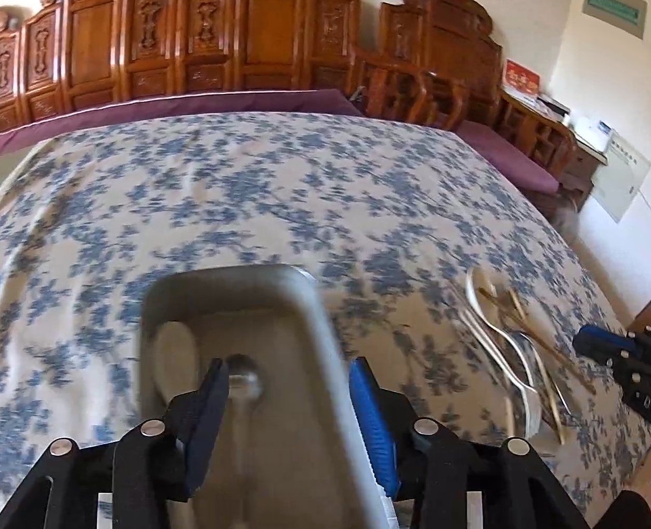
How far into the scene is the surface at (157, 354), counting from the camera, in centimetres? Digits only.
19.6
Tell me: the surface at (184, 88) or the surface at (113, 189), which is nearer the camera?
surface at (113, 189)
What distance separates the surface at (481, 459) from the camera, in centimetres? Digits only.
6.5
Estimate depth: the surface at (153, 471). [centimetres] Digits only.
5.7
